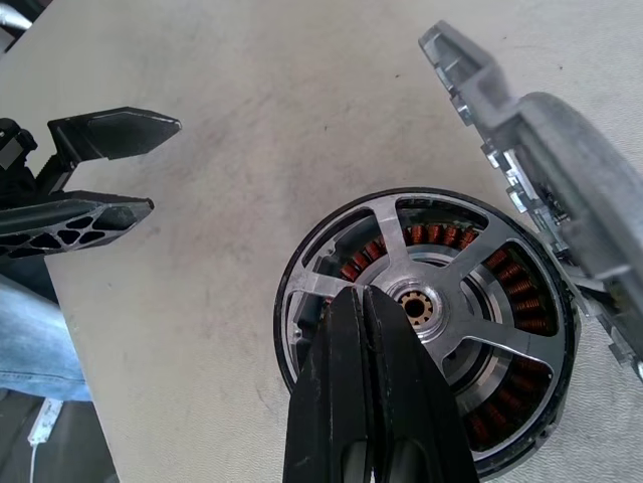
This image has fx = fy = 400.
Looking through the camera, the silver spoked rotor @ (432, 302) is about 11.0 cm away.
Point (97, 242) has a depth from the camera of 17.2 cm.
The distance between the lens and point (98, 353) is 23.2 cm.
